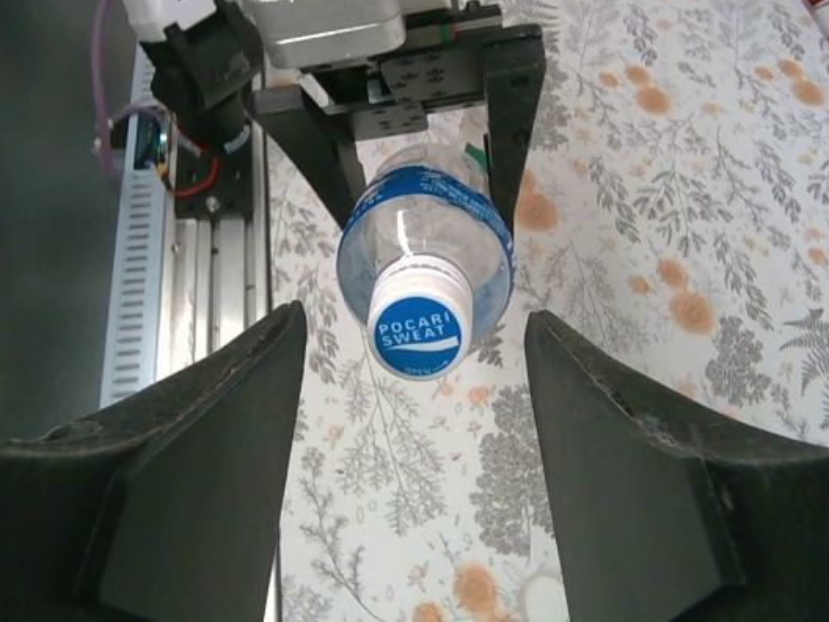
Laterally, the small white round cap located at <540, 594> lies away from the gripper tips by nine centimetres right.
